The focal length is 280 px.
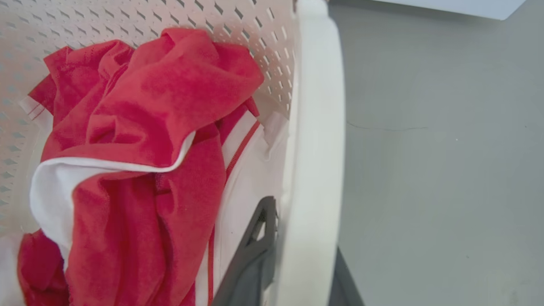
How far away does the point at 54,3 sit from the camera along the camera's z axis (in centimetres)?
17.8

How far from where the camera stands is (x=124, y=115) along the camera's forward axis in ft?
0.446

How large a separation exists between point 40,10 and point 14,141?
108 millimetres

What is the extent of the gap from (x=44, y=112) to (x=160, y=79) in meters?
0.181

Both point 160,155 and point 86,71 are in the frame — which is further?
point 86,71

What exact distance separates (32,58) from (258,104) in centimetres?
18.1

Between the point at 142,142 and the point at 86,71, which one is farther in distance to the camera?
the point at 86,71

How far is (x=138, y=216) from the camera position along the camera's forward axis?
15.6cm

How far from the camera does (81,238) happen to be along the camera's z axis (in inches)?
5.47

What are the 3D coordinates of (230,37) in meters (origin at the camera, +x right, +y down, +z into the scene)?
(-0.024, -0.066, 0.162)

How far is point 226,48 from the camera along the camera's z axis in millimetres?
160

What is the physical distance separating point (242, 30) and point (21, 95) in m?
0.198

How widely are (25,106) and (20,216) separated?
0.298ft

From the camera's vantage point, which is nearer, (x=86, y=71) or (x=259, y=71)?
(x=259, y=71)

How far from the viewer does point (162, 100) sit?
5.21 inches

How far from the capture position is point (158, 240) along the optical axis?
0.161 m

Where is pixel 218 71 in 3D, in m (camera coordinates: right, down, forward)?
(-0.026, -0.041, 0.141)

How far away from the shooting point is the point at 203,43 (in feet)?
0.486

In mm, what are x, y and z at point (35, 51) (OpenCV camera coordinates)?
(-180, -77, 213)

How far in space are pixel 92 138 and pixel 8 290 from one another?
0.339 feet

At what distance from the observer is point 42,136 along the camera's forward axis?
9.65 inches
